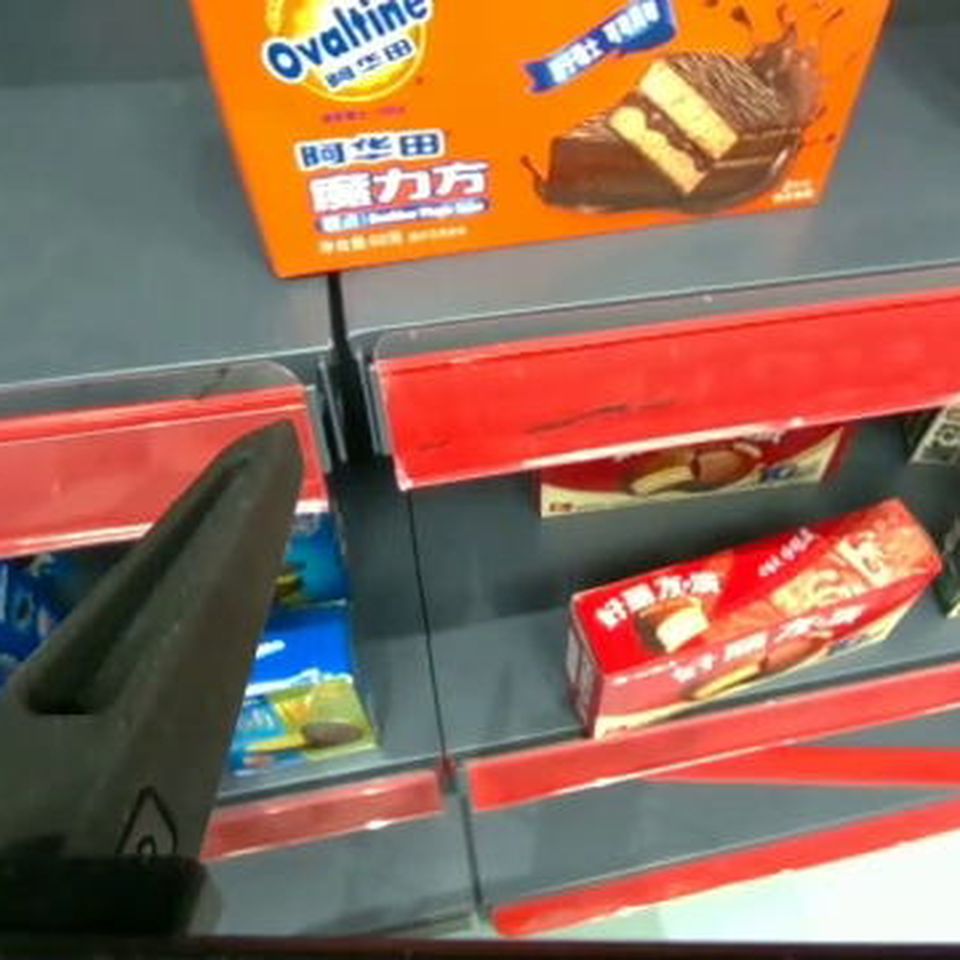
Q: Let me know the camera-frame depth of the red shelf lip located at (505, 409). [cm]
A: 25.9 centimetres
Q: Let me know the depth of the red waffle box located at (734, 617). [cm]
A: 53.8 centimetres
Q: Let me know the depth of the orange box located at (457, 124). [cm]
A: 22.9 centimetres
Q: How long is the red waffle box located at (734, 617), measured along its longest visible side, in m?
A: 0.255 metres
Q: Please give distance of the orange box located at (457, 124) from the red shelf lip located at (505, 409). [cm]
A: 8.0 centimetres
